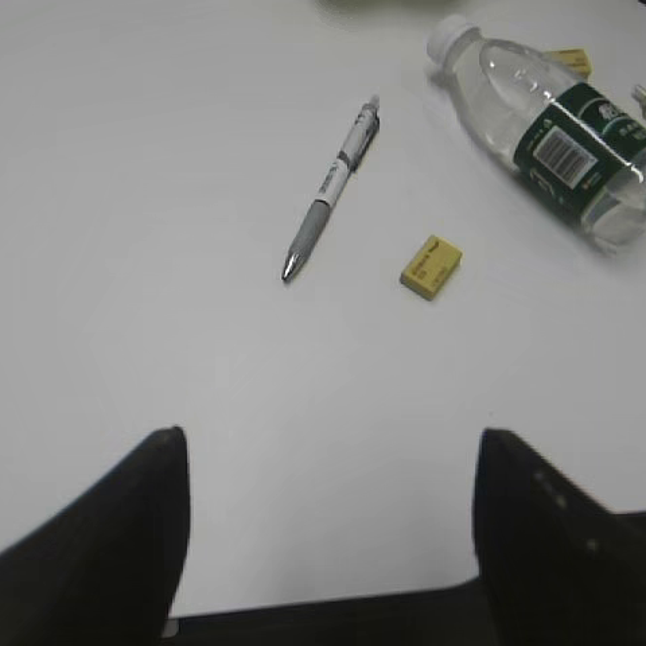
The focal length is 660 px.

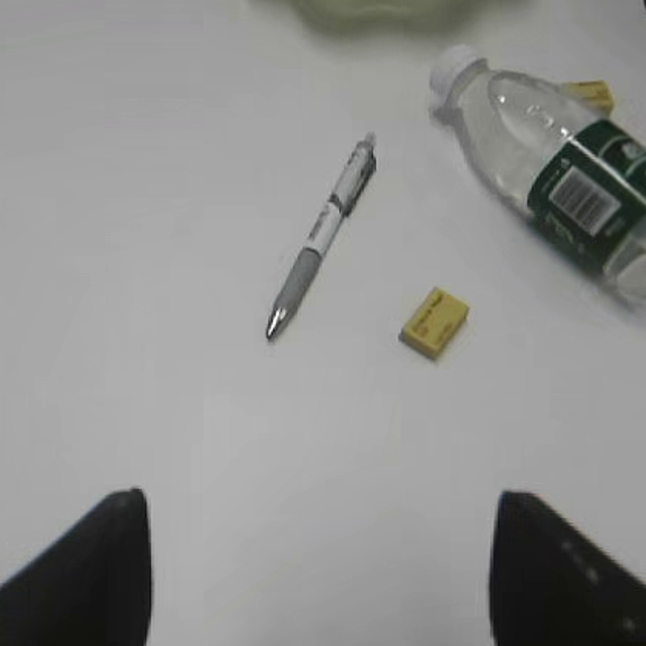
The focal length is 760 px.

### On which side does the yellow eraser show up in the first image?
right

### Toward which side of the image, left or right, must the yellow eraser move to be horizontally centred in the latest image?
left

